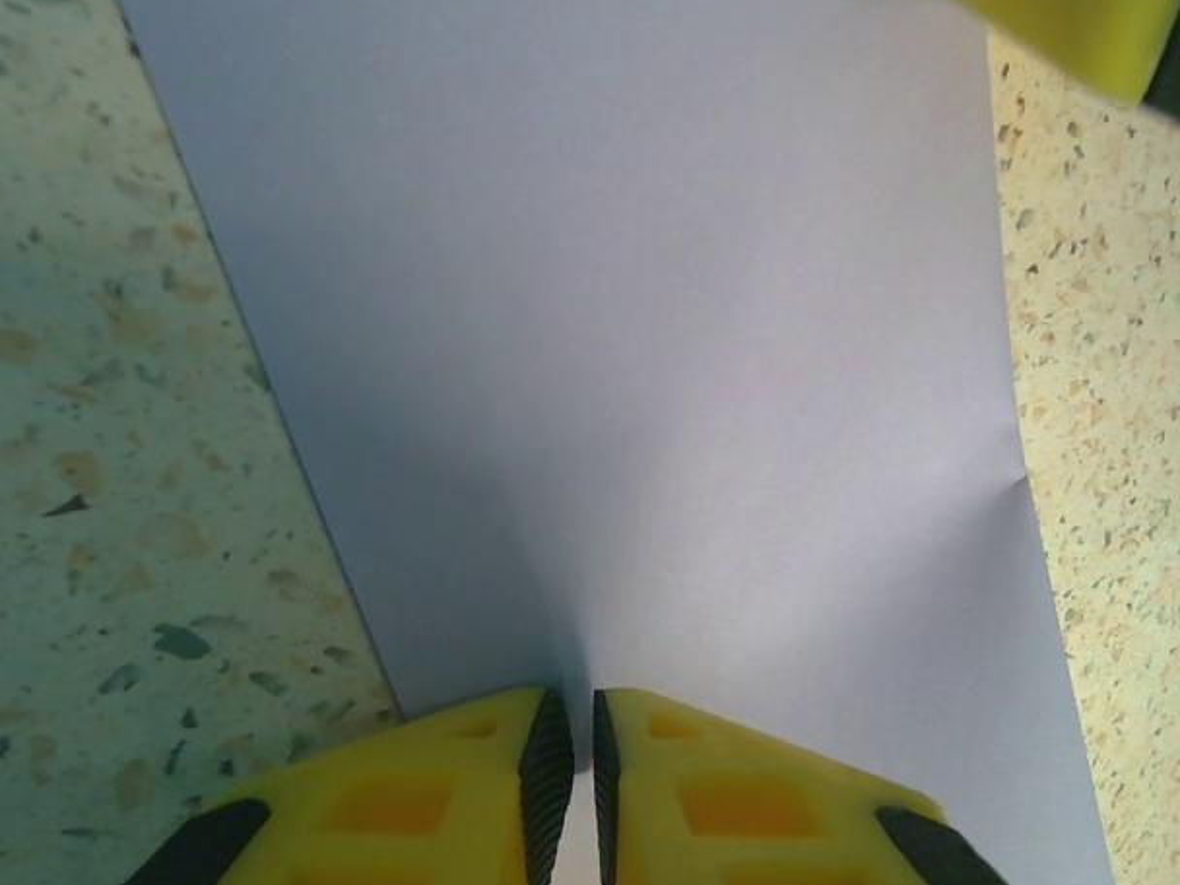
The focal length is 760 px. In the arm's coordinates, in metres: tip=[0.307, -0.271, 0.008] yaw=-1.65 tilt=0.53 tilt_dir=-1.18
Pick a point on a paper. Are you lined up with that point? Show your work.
Paper: pixel (618, 278)
Spot straight below the gripper: (569, 724)
Gap right in the image ≈ 0.006 m
Gap up in the image ≈ 0.054 m
Image right, in the arm's axes = (cos(yaw), sin(yaw)) = (cos(-1.65), sin(-1.65)) = (-0.079, -0.997)
Image up, in the arm's axes = (-sin(yaw), cos(yaw)) = (0.997, -0.079)
Move = gap right × image right + gap up × image up = 0.006 × (-0.079, -0.997) + 0.054 × (0.997, -0.079) = (0.053, -0.010) m
New position = tip + move = (0.307, -0.271) + (0.053, -0.010) = (0.360, -0.281) m
Distance to move = √(0.053² + (-0.010)²) = 0.054 m
Lined up (within 0.02 m)? 0.054 ≥ 0.02, so no
